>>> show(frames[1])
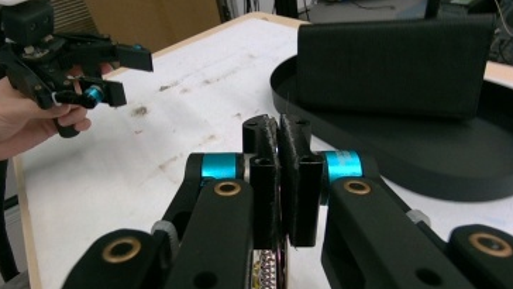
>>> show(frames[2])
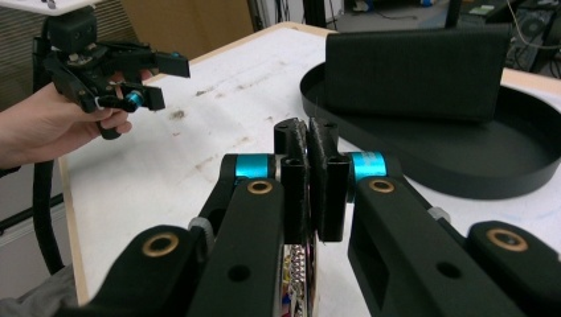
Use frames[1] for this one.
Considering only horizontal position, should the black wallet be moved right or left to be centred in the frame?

Left

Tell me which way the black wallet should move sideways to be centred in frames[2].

Left

